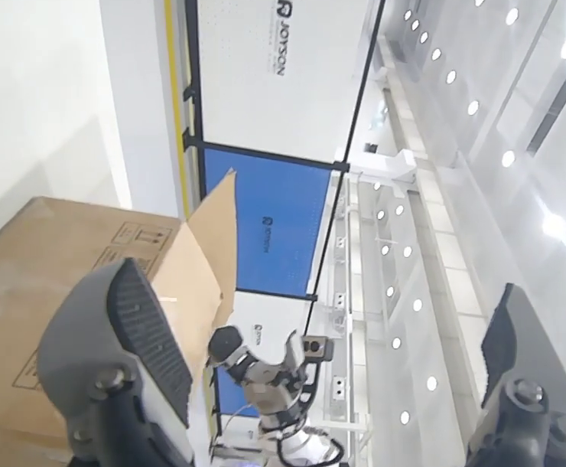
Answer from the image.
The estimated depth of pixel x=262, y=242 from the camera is 3.19 metres.
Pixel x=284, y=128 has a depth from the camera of 2.59 metres.
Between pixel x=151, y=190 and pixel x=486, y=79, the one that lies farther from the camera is pixel x=486, y=79.
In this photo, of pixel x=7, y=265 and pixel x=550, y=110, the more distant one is pixel x=550, y=110.
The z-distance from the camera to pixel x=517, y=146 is 4.97 metres.
